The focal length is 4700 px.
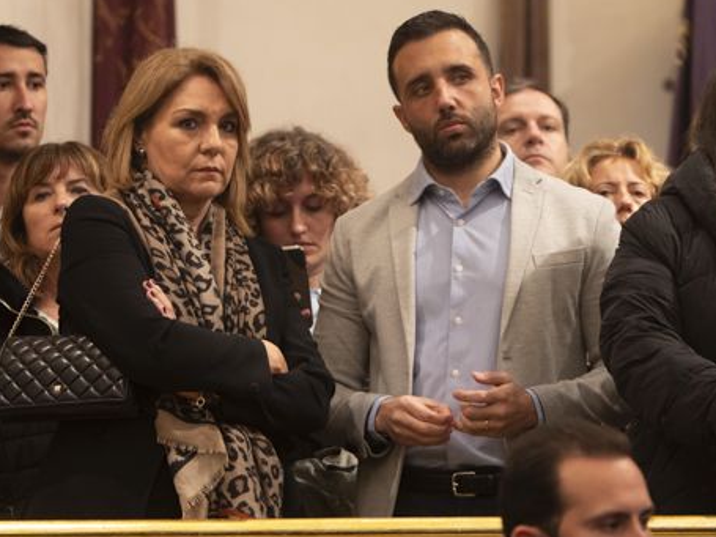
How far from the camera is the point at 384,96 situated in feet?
63.2

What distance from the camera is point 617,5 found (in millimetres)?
19645

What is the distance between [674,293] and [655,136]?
989 cm

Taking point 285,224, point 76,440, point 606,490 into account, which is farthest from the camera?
point 285,224

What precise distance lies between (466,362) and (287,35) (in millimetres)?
9532

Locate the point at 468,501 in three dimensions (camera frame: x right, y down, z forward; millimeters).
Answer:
(226, 478, 9642)

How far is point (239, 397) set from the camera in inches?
354

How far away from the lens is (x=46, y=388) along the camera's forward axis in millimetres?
8945

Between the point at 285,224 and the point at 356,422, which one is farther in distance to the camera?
the point at 285,224

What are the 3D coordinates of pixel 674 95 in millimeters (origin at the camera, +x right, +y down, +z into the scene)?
(1263, -691, 18735)

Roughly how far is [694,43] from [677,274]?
7.91 meters

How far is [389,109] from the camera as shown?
19.4m

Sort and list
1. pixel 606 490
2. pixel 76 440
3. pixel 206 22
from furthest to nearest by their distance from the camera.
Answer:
pixel 206 22, pixel 76 440, pixel 606 490

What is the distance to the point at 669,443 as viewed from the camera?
9277 mm

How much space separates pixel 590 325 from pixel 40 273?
1205mm

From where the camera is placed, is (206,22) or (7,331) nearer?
(7,331)

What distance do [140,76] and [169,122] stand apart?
16cm

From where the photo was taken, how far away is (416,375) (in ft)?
32.8

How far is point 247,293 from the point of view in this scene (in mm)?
9544

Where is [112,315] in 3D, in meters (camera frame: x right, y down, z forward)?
(-0.47, 0.09, 9.02)

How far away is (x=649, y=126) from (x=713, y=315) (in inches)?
394

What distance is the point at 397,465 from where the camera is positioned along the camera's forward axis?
9.65 metres
